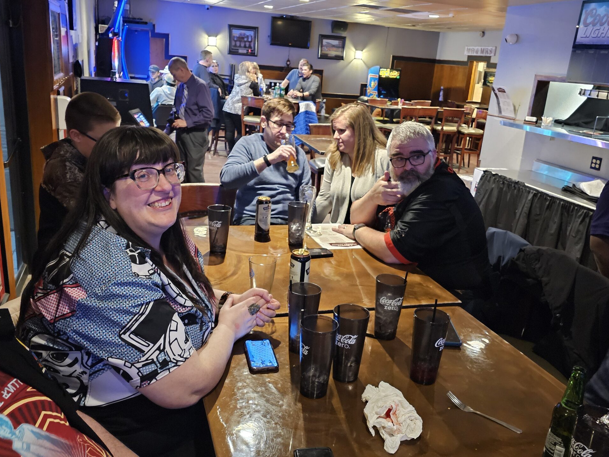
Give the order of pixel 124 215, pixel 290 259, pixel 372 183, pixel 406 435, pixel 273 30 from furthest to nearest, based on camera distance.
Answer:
1. pixel 273 30
2. pixel 372 183
3. pixel 290 259
4. pixel 124 215
5. pixel 406 435

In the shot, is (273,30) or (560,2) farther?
(273,30)

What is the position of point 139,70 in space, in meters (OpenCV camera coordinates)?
(-3.70, -3.54, 10.89)

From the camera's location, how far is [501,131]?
19.2 feet

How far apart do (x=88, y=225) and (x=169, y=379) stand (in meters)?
0.45

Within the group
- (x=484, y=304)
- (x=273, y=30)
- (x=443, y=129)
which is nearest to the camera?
(x=484, y=304)

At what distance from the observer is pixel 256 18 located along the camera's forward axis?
529 inches

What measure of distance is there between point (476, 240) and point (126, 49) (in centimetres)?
1053

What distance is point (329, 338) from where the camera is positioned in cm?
109

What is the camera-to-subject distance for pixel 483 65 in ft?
44.8

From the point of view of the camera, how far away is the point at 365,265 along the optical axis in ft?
6.79

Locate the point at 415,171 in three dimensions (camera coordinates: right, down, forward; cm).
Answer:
(53, -27, 231)

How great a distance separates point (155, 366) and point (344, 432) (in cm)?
46

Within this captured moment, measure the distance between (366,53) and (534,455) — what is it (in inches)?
589

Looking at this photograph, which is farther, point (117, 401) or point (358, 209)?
point (358, 209)

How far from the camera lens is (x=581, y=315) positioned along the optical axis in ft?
5.89

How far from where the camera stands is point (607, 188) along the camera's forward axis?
2.34m

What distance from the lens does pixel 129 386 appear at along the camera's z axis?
1.21m

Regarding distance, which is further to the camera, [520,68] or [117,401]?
[520,68]

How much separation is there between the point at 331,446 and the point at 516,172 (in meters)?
4.90

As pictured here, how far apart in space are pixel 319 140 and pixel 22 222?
3.16 m

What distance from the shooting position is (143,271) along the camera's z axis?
46.7 inches

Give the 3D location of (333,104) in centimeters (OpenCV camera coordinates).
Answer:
(86, -370, 1441)
